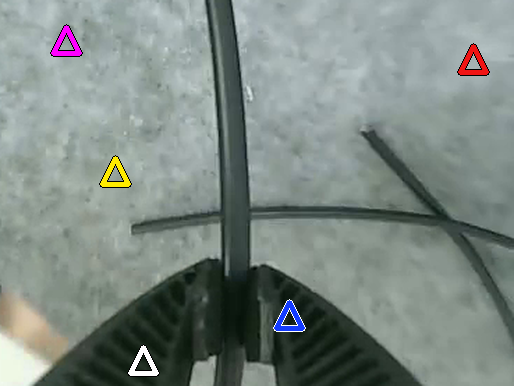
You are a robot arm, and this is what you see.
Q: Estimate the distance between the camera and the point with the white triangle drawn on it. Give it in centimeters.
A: 10.1 cm
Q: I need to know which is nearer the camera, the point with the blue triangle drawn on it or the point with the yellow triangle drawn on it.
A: the point with the blue triangle drawn on it
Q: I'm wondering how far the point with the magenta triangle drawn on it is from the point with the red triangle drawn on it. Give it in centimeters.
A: 11.8 cm
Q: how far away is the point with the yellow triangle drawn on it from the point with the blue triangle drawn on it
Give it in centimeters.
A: 10.4 cm
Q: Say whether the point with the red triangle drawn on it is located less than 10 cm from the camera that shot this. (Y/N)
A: N
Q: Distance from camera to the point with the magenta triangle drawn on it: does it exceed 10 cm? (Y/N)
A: Y
